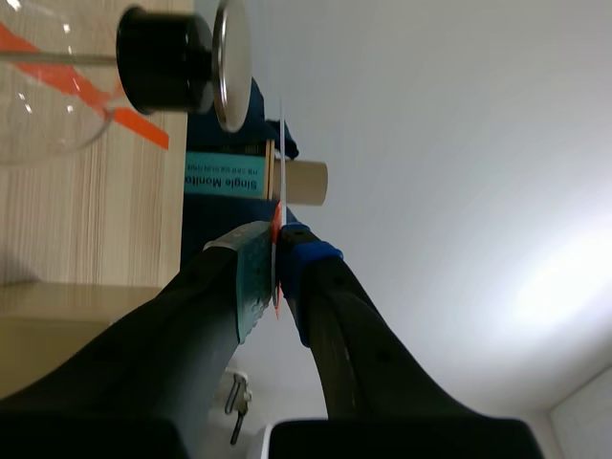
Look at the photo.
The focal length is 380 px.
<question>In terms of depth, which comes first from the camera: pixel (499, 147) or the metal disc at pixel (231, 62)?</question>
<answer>The metal disc at pixel (231, 62).</answer>
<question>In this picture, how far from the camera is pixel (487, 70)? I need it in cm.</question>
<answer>About 97 cm.</answer>
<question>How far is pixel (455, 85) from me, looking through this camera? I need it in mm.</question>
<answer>About 998 mm.</answer>
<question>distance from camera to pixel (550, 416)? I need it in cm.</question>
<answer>About 217 cm.</answer>
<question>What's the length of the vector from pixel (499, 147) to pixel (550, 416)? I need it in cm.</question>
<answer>About 191 cm.</answer>
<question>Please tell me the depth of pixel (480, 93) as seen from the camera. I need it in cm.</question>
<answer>About 101 cm.</answer>
